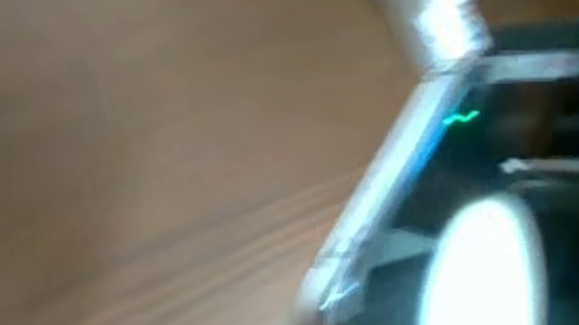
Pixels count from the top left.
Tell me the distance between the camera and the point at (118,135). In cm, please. 44.7 centimetres
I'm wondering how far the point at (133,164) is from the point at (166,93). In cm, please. 6.1 centimetres
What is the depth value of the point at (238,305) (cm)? 45.1 centimetres
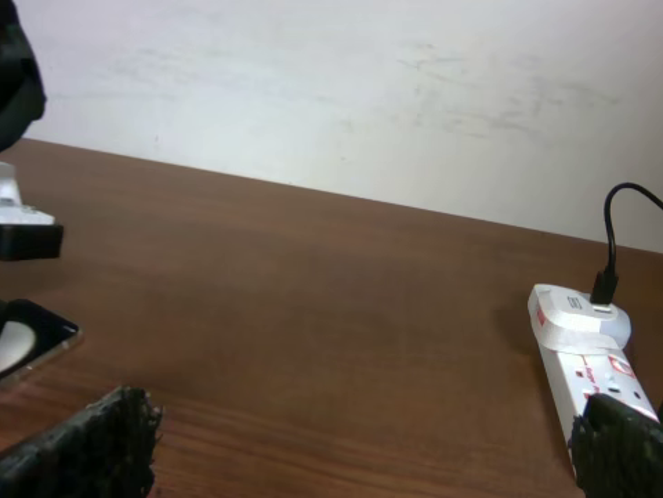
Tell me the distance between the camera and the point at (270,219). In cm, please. 54.3 centimetres
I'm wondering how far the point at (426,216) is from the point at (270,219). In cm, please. 21.1 centimetres
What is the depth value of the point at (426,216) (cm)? 60.4 centimetres
